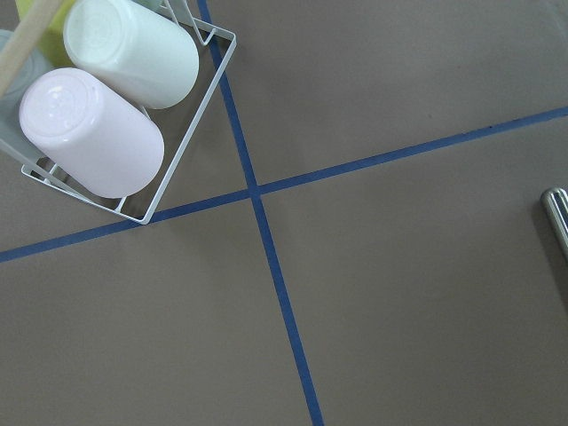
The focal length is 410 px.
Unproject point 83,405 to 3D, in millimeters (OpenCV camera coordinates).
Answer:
(-179, 169, 367)

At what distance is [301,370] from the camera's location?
38.1 cm

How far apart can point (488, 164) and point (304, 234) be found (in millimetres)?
209

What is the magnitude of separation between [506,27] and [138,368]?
53.9 centimetres

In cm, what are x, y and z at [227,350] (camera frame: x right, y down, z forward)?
(-5.3, 12.5, 38.2)

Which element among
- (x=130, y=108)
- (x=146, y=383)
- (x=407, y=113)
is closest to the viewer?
(x=130, y=108)

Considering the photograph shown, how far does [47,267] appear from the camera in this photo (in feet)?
1.29

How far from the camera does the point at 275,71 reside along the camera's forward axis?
45.2 centimetres

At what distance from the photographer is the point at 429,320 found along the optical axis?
395 millimetres

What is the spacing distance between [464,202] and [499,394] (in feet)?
0.61

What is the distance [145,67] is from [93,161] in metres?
0.08

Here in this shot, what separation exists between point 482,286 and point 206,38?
389mm

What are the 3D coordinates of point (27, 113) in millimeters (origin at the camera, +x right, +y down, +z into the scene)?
(-163, -65, 261)

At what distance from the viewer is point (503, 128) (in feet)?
1.46

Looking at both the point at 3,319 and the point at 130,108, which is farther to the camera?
the point at 3,319

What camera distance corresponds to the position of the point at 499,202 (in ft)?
1.40

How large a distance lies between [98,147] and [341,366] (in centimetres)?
27.8

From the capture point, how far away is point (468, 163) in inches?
17.11

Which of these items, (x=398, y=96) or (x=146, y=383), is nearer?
(x=146, y=383)

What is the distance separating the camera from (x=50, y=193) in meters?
0.41

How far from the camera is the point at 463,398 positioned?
380mm

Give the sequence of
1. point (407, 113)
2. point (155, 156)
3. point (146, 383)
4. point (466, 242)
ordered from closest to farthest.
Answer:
point (155, 156) < point (146, 383) < point (466, 242) < point (407, 113)

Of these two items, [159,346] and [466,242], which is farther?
[466,242]
